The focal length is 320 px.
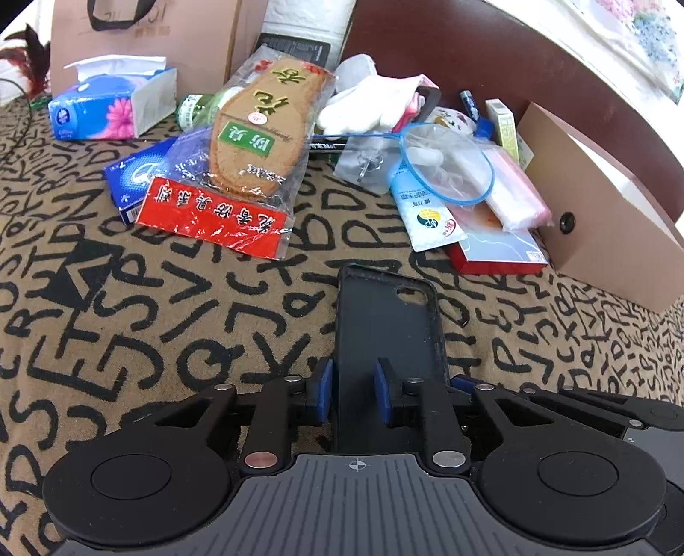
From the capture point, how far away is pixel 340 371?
15.6 cm

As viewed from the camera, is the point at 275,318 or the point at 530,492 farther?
the point at 275,318

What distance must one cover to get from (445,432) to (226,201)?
193mm

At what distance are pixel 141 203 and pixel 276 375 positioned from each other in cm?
15.5

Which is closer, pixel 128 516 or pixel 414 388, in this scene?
pixel 128 516

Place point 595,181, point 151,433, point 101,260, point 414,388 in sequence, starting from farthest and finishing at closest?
point 595,181
point 101,260
point 414,388
point 151,433

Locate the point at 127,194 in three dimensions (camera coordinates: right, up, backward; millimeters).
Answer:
(-162, 69, -178)

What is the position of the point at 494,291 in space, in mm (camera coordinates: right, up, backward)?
(116, 0, -247)

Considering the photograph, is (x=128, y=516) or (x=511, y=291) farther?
(x=511, y=291)

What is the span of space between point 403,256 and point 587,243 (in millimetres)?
209

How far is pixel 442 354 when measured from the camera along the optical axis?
0.177 meters

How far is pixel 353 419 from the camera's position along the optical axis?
0.142 meters

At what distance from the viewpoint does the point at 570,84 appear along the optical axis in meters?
0.347

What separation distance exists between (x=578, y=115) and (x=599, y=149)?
82mm

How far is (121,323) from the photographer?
0.143 m

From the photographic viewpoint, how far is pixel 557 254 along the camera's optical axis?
31.1cm

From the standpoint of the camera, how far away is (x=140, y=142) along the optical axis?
0.807 feet

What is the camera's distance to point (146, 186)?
0.186 meters

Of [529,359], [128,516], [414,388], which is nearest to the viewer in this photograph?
[128,516]

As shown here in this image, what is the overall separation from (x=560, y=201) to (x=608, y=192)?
0.078 meters

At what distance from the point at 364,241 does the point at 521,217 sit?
15.3 centimetres

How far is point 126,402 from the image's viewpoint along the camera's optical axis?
4.71 inches

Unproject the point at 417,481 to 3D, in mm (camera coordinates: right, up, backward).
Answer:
(12, -38, -54)
